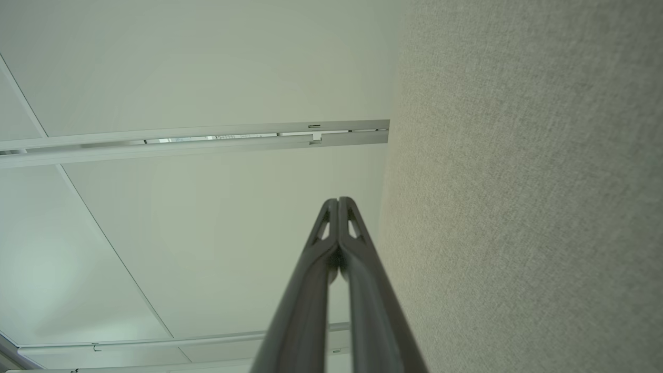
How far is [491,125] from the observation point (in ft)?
0.60

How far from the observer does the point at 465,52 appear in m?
0.21

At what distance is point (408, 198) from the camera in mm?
346

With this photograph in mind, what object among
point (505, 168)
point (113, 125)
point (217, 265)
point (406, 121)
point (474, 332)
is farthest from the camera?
point (217, 265)

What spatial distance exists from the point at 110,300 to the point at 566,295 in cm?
129.4

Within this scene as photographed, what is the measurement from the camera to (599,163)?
0.12 m

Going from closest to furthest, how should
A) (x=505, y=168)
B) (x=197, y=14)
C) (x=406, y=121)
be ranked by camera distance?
(x=505, y=168), (x=406, y=121), (x=197, y=14)

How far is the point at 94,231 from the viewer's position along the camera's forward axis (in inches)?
30.74

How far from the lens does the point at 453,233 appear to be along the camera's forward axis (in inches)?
9.28

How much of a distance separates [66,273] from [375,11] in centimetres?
125.9

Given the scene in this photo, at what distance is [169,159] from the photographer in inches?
27.71

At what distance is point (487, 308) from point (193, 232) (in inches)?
33.50

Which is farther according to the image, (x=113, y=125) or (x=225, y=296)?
(x=225, y=296)

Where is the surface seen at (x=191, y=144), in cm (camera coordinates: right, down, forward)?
(-37.7, -11.3, 68.8)

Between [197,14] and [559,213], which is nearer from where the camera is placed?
[559,213]

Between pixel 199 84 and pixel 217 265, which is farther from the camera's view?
pixel 217 265

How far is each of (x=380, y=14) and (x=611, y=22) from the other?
60.7 cm

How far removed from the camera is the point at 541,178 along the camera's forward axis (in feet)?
0.48

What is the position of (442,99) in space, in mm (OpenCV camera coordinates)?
(106, -83, 247)

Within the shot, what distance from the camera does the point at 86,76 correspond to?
22.95 inches

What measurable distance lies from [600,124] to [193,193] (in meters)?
0.84

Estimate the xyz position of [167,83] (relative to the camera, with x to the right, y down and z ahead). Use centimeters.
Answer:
(-40.0, -25.1, 61.7)

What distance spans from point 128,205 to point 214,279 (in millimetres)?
385
